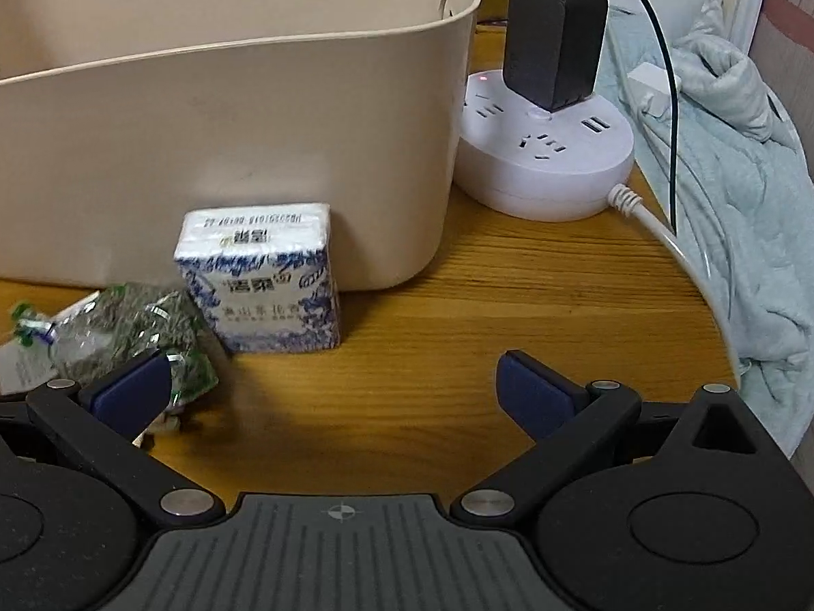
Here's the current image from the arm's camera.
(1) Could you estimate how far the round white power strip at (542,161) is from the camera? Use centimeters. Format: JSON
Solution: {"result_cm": 23.2}
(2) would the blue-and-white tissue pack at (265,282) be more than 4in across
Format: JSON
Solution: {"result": false}
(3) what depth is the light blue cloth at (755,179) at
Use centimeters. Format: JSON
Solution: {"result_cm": 38.3}
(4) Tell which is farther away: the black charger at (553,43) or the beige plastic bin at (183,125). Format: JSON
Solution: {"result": "black charger"}
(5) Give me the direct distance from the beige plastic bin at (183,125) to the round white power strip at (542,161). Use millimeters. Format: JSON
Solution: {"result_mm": 169}
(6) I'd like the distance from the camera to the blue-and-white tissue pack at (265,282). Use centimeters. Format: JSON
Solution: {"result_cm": 16.0}
